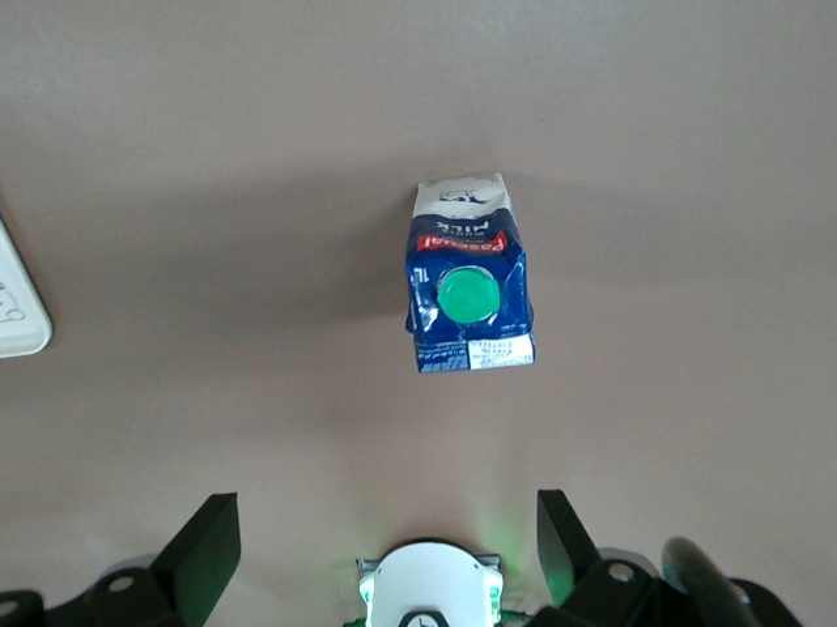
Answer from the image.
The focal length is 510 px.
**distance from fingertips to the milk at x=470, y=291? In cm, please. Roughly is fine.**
15

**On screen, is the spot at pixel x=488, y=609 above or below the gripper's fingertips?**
below

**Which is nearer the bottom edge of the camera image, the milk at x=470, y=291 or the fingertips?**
the fingertips

